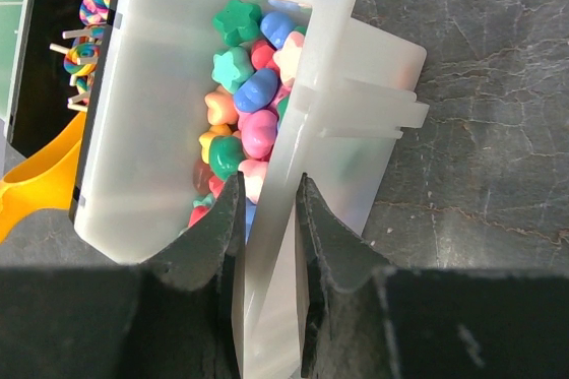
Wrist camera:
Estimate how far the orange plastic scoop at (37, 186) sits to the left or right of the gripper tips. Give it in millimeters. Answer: 132 mm to the left
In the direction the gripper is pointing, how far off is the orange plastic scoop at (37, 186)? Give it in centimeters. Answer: 5 cm
